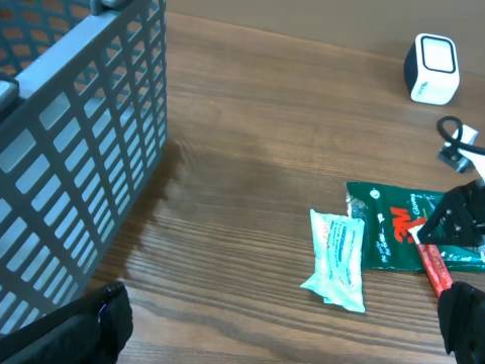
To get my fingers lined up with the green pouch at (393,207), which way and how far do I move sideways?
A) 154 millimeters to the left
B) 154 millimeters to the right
B)

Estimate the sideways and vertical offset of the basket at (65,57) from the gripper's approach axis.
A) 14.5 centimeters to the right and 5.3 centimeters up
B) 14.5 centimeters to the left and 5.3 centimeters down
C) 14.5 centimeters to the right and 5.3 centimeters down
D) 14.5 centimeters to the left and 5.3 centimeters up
D)

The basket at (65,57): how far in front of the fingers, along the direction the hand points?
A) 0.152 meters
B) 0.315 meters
A)

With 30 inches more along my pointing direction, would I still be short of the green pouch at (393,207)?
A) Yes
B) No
B)

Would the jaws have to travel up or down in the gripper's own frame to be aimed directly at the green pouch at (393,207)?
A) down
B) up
A)

